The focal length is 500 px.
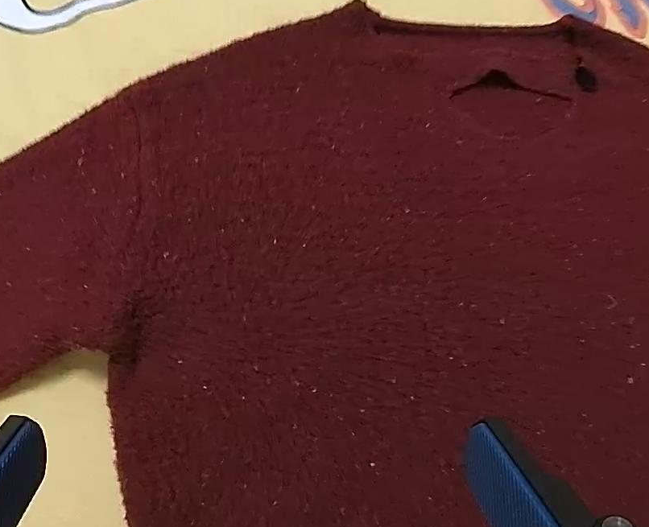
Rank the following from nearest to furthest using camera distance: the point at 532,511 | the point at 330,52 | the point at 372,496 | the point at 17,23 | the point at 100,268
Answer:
the point at 532,511 < the point at 372,496 < the point at 100,268 < the point at 330,52 < the point at 17,23

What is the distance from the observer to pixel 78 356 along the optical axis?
246mm

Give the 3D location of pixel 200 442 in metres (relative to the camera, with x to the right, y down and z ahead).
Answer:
(-0.057, 0.085, 0.219)

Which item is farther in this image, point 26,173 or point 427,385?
point 26,173

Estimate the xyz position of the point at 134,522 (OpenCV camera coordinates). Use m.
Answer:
(-0.090, 0.129, 0.207)

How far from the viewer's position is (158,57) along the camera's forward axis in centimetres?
34.4

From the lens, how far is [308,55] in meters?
0.308

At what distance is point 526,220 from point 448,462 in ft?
0.445

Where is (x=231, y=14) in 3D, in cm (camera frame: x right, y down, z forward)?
(-7.0, -20.3, 36.1)

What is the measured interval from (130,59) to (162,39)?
30 millimetres

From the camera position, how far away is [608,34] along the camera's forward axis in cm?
31.8

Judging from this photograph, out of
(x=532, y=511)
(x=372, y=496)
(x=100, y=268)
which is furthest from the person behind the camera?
(x=100, y=268)

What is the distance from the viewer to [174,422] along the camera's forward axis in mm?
223

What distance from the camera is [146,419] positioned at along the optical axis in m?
0.224

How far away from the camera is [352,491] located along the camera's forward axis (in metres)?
0.209

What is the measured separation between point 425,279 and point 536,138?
130 millimetres

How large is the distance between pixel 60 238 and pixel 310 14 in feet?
0.831

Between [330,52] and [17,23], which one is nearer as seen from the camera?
[330,52]

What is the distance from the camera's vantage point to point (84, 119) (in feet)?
0.966

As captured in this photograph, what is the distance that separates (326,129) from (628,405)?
23.1cm

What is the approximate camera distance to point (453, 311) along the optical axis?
9.45 inches

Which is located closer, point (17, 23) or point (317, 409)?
point (317, 409)

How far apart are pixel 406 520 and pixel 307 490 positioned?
0.048 meters
